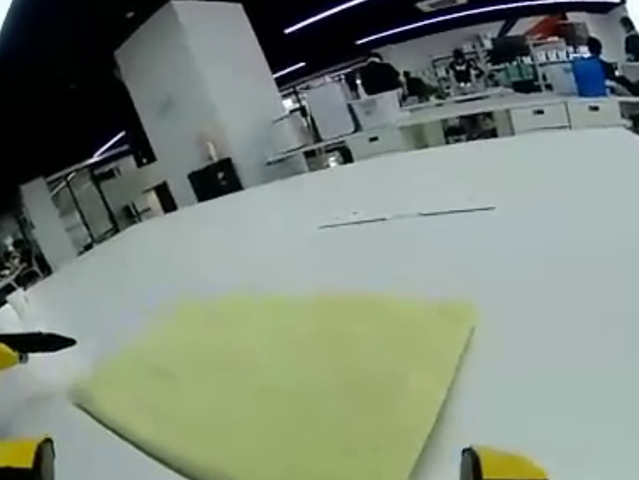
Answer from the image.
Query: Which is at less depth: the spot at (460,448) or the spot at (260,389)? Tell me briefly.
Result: It looks like the spot at (460,448) is nearer.
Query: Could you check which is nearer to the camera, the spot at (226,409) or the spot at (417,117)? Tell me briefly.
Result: The spot at (226,409), I think.
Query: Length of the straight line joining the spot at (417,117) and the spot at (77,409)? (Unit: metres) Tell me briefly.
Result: About 2.561 meters, straight-line.
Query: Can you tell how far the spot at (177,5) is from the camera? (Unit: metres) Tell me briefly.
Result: Somewhere near 2.481 meters.
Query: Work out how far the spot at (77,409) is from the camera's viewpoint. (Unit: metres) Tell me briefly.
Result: Somewhere near 0.278 meters.
